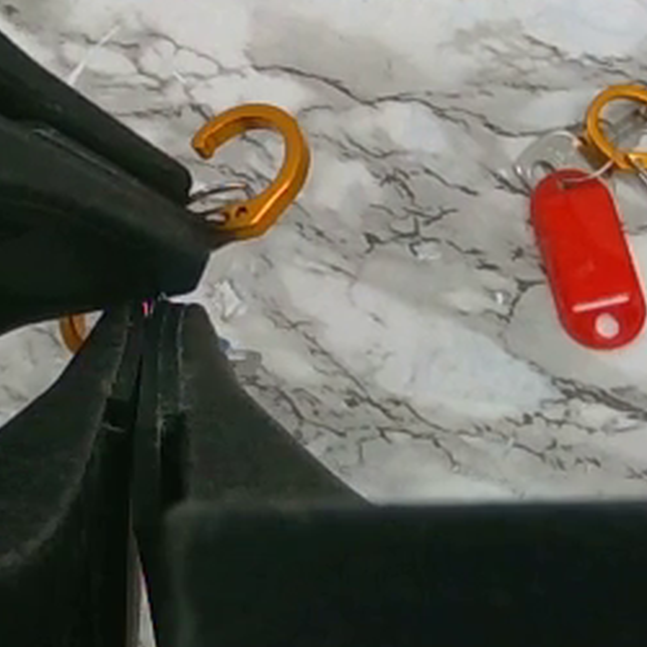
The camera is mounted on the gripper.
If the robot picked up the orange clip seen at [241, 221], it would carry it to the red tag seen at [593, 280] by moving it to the right in the frame.
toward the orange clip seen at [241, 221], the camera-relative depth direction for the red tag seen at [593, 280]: closer
